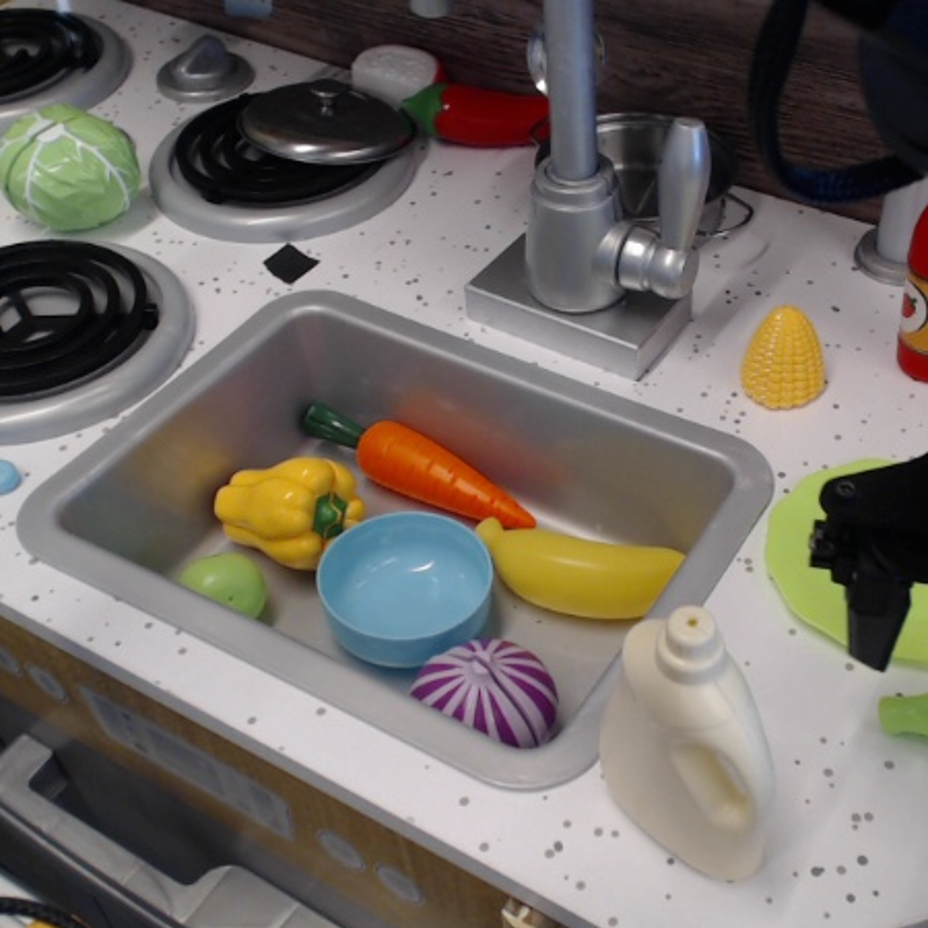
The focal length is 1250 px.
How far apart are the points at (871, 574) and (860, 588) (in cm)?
0.7
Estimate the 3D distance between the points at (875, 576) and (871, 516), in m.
0.018
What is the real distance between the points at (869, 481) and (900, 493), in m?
0.009
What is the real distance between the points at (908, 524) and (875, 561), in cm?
1.6
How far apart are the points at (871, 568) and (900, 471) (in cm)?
2.7
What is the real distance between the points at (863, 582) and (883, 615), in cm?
1.5
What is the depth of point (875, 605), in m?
0.338
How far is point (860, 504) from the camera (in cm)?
32.3
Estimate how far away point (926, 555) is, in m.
0.337
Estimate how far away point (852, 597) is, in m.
0.339
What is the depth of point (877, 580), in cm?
32.9
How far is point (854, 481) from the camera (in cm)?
32.8
